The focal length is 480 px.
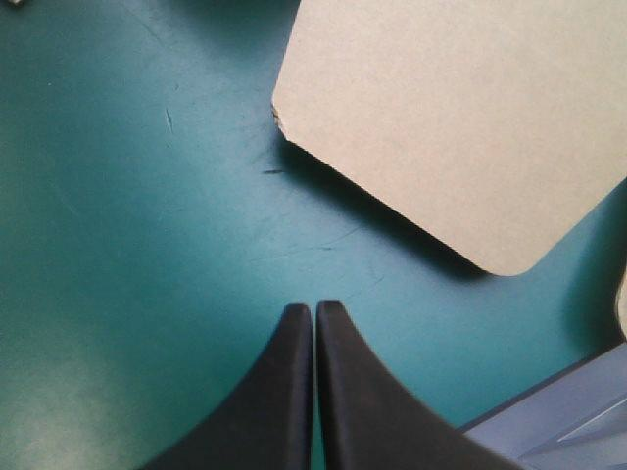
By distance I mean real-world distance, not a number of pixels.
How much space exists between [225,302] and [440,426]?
0.14 meters

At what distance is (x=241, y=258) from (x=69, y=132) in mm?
88

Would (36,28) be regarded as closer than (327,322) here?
No

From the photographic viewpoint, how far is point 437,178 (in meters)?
0.18

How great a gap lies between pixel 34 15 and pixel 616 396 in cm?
29.1

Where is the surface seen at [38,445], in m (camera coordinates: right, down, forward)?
(-0.098, 0.085, 0.177)

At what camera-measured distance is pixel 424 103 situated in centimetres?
17.9

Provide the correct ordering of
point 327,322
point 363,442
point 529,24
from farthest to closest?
point 529,24
point 327,322
point 363,442

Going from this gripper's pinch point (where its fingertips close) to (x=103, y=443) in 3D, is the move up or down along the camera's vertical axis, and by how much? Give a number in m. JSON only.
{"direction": "down", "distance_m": 0.054}

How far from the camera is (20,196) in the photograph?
19.4cm

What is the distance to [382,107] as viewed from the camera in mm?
179

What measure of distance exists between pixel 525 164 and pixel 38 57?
0.20 m

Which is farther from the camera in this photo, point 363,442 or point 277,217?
point 277,217

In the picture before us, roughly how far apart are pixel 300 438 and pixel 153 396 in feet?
0.45

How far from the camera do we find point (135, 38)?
0.697ft

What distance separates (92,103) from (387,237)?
0.447 ft

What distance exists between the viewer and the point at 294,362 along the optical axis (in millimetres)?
87

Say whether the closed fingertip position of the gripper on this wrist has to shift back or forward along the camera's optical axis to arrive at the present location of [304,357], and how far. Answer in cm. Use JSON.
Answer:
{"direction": "back", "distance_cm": 3.1}

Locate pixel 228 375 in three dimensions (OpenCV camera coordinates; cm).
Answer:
(-3.1, 6.4, 18.9)

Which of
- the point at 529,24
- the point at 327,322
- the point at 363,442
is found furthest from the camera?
the point at 529,24

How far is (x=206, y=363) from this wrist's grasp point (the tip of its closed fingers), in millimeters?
85

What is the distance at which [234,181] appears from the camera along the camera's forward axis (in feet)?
0.67

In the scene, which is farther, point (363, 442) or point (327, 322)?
point (327, 322)

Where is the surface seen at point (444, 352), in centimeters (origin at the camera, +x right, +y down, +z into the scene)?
(5.5, 5.8, 19.9)

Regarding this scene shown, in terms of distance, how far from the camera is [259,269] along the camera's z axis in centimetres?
19.8

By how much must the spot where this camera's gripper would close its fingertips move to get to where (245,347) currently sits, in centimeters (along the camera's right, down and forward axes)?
(-2.7, 2.2, 7.1)

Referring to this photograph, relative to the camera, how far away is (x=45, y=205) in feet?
0.64
